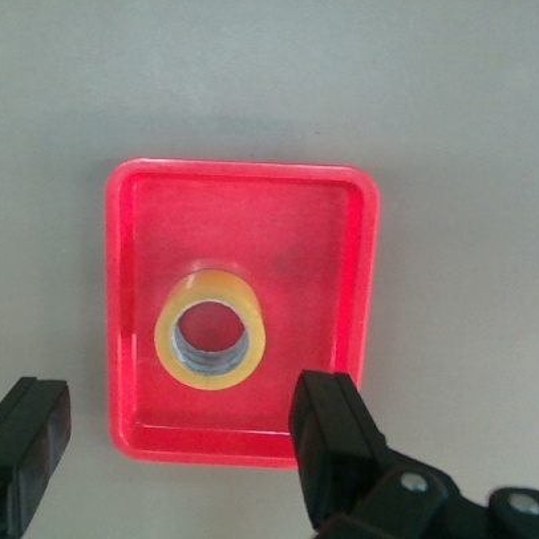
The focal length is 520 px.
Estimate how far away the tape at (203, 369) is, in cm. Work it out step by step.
Physical size ≈ 12.1 cm
Edge pixels: (209, 270), (209, 389)
Size in pixels = 389 - 270 = 119 px
Depth = focal length × physical size / size in pixels = 520 × 12.1 / 119 = 52.9 cm
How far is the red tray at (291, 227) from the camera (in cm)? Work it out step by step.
Physical size ≈ 26.3 cm
Edge pixels: (108, 308), (365, 318)
Size in pixels = √((365 - 108)² + (318 - 308)²) = 257 px
Depth = focal length × physical size / size in pixels = 520 × 26.3 / 257 = 53.2 cm
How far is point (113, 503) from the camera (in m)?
0.614
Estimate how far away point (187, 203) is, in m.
0.530
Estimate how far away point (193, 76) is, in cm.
50.4
